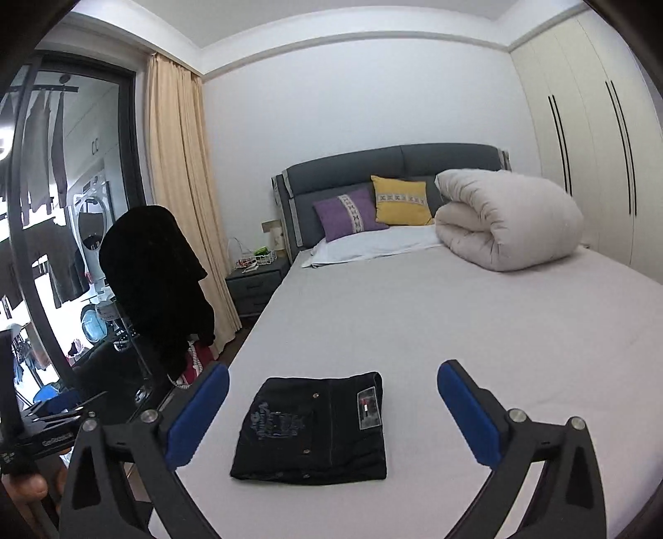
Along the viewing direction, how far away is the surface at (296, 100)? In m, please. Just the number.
1.54
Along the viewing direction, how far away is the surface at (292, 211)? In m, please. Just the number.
1.78
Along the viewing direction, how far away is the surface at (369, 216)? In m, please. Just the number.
1.57
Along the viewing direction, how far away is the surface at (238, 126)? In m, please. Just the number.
1.61
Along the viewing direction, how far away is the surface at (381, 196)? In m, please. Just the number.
1.55
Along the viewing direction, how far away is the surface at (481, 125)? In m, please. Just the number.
1.53
